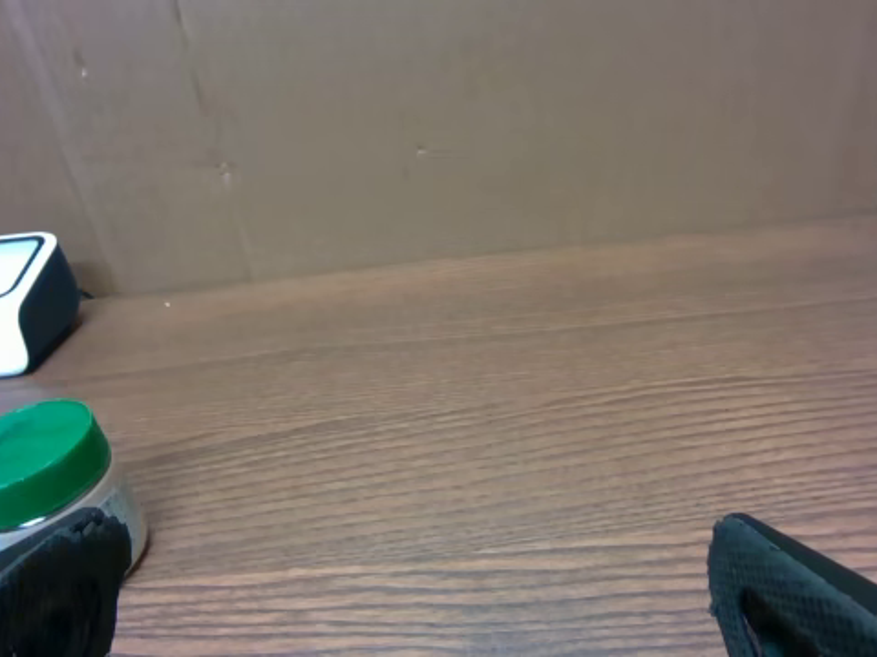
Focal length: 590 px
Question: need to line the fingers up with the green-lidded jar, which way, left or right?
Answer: Left

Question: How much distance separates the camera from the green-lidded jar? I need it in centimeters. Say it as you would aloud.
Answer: Twenty-six centimetres

